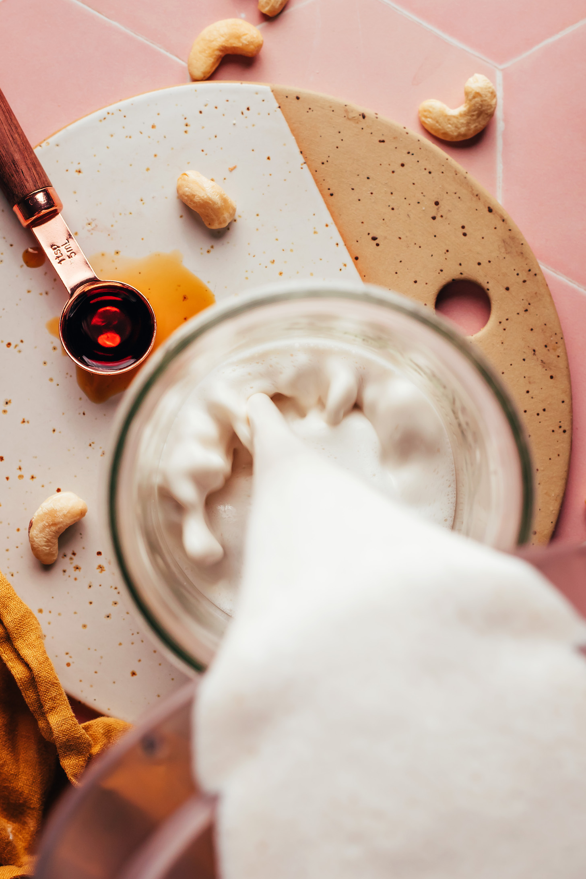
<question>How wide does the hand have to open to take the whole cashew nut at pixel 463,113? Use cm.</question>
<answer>1.8</answer>
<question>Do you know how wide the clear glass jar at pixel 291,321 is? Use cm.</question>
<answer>9.7</answer>
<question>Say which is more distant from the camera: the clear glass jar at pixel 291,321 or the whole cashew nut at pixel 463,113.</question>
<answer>whole cashew nut</answer>
